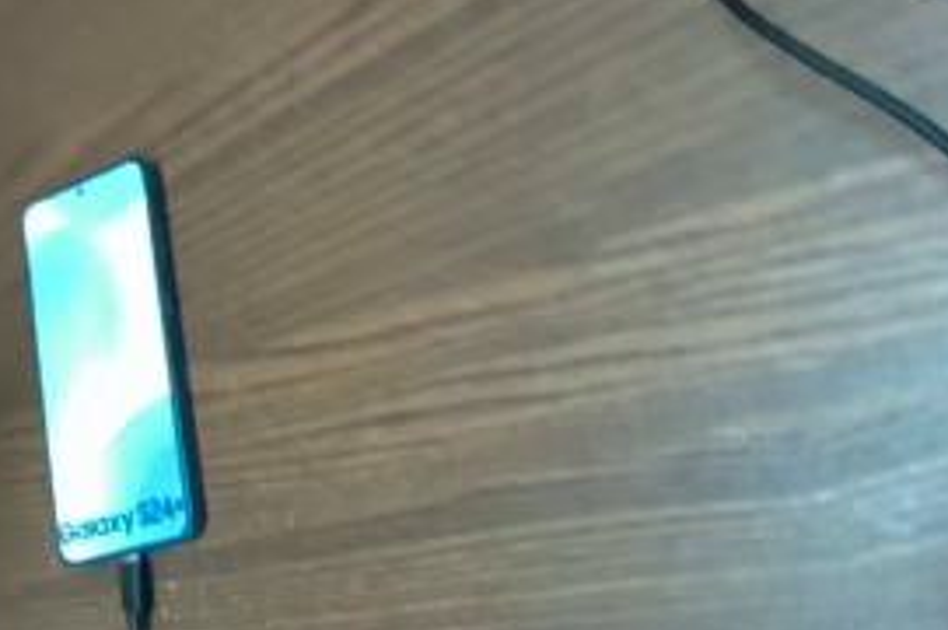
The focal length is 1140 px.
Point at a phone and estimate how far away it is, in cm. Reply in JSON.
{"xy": [103, 274], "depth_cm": 46.6}
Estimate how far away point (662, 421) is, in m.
0.36
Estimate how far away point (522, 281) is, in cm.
38.7
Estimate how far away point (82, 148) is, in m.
0.49
